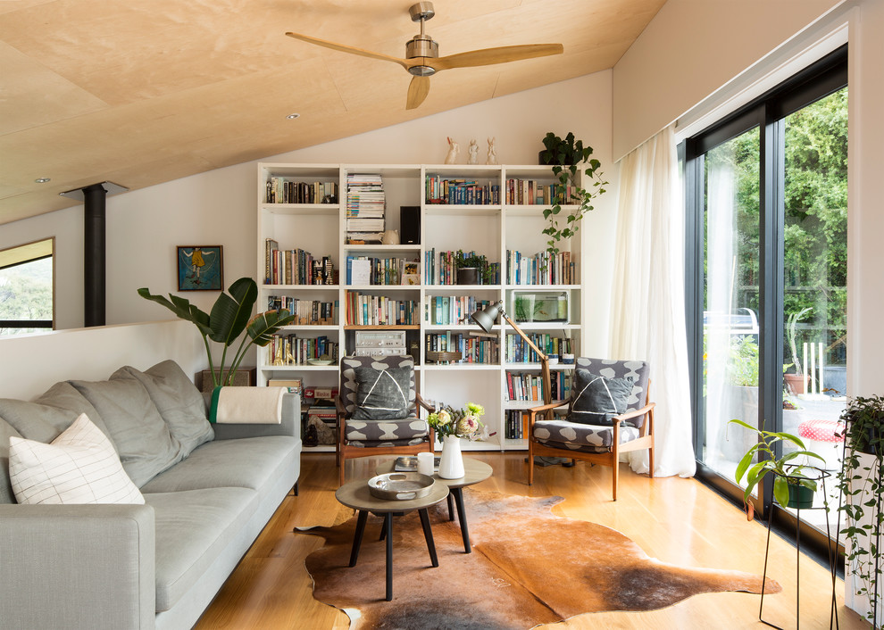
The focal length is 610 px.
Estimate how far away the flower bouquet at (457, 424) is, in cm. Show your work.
Edge pixels: (437, 435), (495, 432)
Actual span ~ 31.2 cm
Apparent span = sqrt((495 - 437)**2 + (435 - 432)**2) = 58 px
Depth = focal length * actual span / apparent span = 610 * 31.2 / 58 = 328.1 cm
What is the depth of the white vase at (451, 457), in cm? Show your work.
Edge pixels: (451, 434), (451, 479)
Actual span ~ 23.5 cm
Apparent span = 479 - 434 = 45 px
Depth = focal length * actual span / apparent span = 610 * 23.5 / 45 = 318.6 cm
